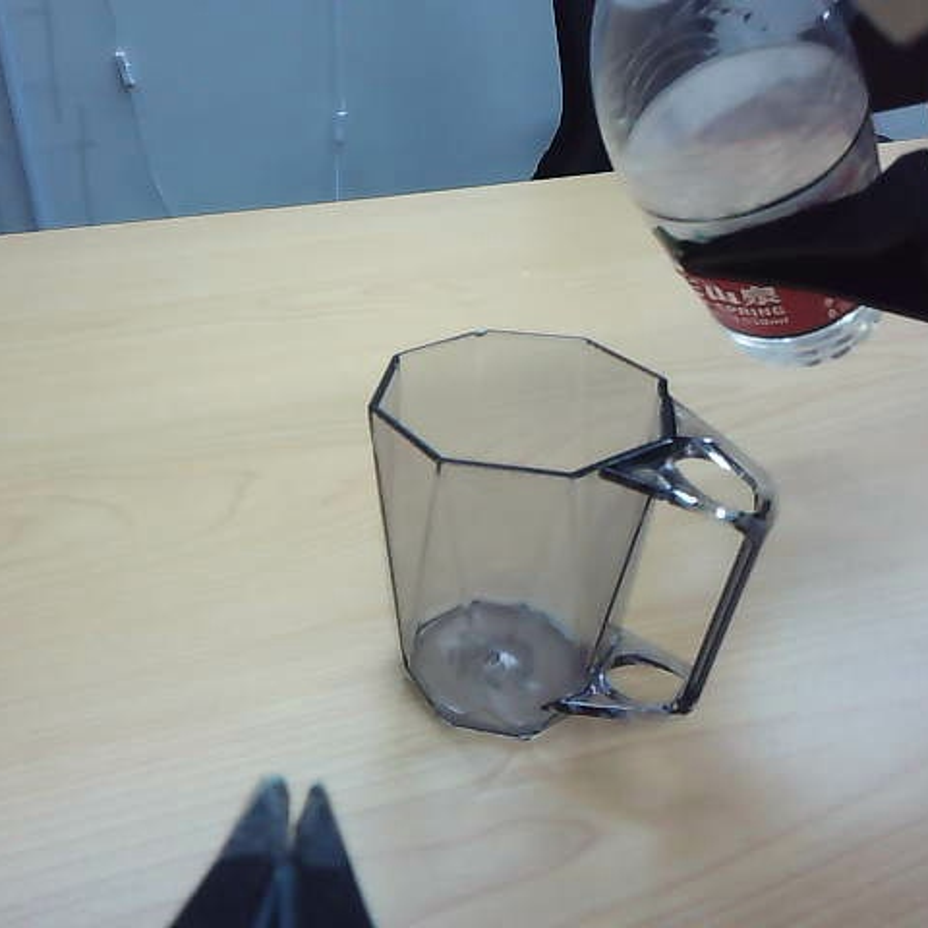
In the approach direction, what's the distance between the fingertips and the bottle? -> 18.8 cm
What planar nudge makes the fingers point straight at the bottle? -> Right: 10.1 cm; up: 5.1 cm
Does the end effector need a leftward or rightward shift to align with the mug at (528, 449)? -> Right
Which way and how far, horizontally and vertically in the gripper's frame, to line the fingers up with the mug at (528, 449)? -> Right: 5.4 cm; down: 4.9 cm
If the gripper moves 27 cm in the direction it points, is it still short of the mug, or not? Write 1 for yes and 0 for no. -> 0
